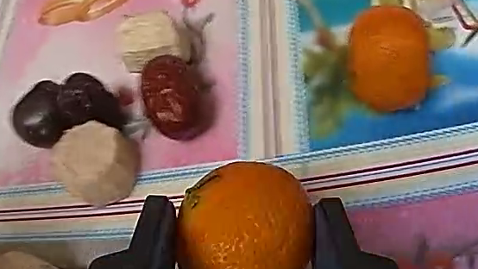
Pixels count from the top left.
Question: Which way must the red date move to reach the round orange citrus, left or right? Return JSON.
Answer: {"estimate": "right"}

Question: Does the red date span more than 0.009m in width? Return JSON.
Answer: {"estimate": true}

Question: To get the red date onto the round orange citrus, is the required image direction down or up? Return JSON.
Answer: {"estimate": "down"}

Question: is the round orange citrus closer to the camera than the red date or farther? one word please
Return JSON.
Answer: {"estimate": "closer"}

